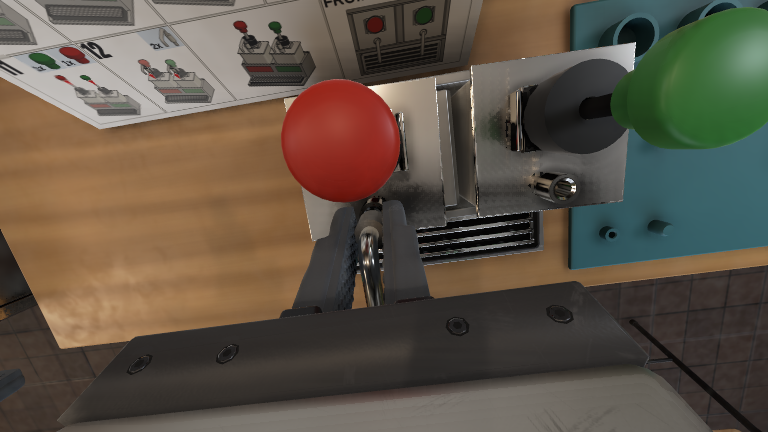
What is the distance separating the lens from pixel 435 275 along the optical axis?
352mm

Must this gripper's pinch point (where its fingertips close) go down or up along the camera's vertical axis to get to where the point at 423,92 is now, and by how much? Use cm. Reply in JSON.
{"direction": "up", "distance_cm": 8.0}

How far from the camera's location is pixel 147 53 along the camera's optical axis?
0.233 metres

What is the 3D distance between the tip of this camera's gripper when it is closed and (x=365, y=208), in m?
0.024

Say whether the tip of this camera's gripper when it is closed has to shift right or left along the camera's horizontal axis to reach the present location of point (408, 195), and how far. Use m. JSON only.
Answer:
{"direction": "right", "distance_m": 0.024}

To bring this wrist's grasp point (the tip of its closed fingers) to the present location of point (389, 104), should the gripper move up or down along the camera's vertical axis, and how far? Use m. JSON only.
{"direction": "up", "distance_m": 0.073}

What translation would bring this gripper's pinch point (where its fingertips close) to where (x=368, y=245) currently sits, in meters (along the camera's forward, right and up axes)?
(-0.034, 0.001, -0.011)

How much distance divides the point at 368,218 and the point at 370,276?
33 millimetres

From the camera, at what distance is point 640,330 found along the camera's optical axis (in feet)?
3.906

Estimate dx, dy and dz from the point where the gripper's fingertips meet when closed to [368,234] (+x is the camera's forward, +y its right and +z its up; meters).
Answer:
(-0.029, 0.000, -0.007)

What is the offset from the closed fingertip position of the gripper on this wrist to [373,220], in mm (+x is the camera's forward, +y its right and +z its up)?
(-17, 2, 0)

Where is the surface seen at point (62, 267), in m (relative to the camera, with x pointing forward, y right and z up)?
(0.363, -0.429, -0.069)

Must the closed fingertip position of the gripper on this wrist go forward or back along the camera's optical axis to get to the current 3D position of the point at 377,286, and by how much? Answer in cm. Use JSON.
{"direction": "back", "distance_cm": 3.5}

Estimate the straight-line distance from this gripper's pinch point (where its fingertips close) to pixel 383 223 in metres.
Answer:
0.027

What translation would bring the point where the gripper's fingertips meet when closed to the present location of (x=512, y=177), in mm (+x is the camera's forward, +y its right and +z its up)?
(31, 94, 28)

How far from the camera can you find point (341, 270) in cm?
10.2

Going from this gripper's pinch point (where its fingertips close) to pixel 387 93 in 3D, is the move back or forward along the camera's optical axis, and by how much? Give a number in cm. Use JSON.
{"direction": "forward", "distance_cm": 2.1}

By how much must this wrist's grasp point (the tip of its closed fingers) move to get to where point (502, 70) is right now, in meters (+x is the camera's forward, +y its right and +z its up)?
(0.016, 0.081, 0.092)
